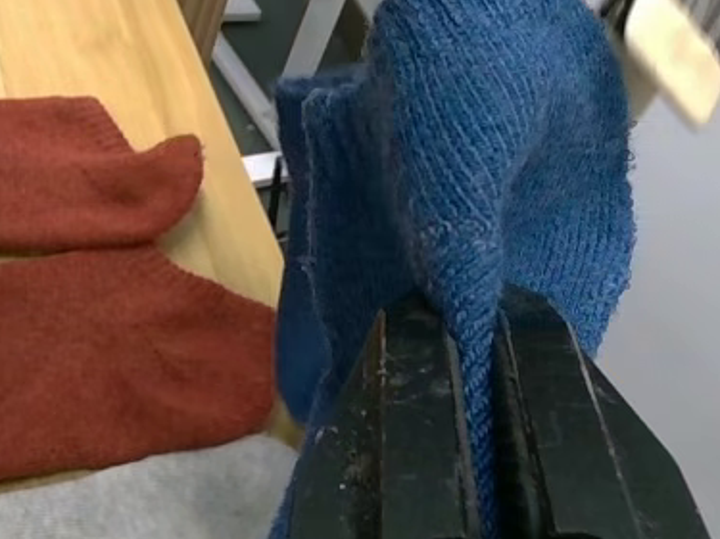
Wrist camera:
Of pixel x=448, y=463 and pixel x=448, y=165, which is a longer way from the camera? pixel x=448, y=165
Please report the distance between the lens and pixel x=557, y=346. (Unit: inches) Round it. 3 in
Depth-wise, how much farther is pixel x=95, y=215 than pixel x=404, y=365? (Unit: inches) Round it. 9 in
hey which is further back, pixel x=212, y=359 or pixel x=536, y=106 pixel x=212, y=359
